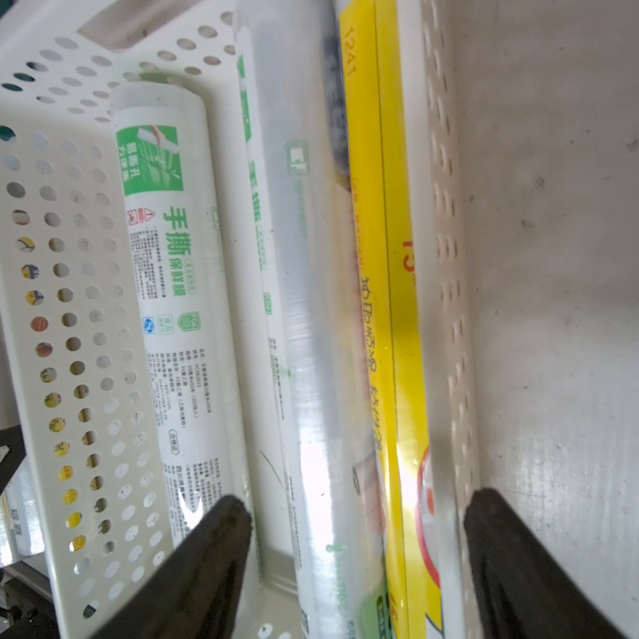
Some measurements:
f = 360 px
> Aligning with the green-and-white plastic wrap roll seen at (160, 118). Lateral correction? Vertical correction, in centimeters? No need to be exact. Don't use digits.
Left ten centimetres, then up nine centimetres.
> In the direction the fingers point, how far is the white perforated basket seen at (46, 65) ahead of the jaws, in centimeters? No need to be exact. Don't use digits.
Sixteen centimetres.
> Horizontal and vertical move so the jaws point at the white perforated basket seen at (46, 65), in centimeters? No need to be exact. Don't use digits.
Left sixteen centimetres, then up eleven centimetres.
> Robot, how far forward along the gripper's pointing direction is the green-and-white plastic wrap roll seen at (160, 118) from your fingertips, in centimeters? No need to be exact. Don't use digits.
Fourteen centimetres.
